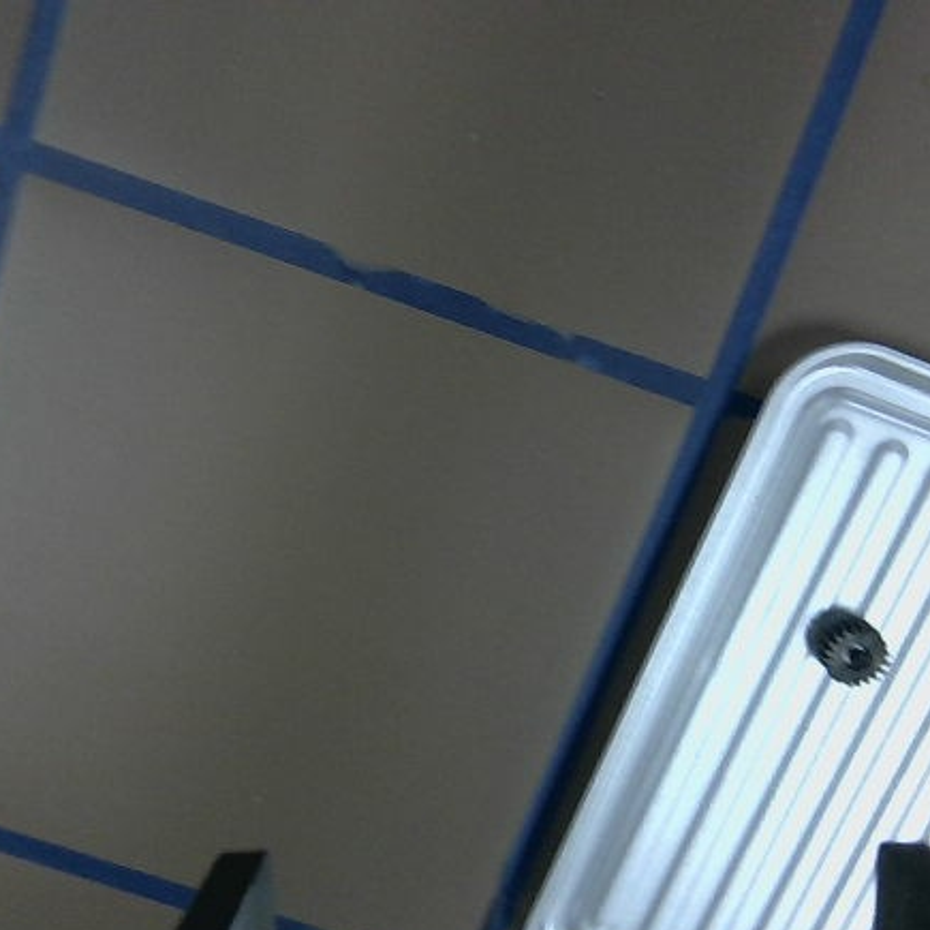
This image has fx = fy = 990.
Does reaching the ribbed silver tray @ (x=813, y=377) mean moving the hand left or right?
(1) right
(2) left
1
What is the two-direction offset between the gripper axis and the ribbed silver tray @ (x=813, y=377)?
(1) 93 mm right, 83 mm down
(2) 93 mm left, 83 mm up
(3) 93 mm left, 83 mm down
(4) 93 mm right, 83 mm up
4
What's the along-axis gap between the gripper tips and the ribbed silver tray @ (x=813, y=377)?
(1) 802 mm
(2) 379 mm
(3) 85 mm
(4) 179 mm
4
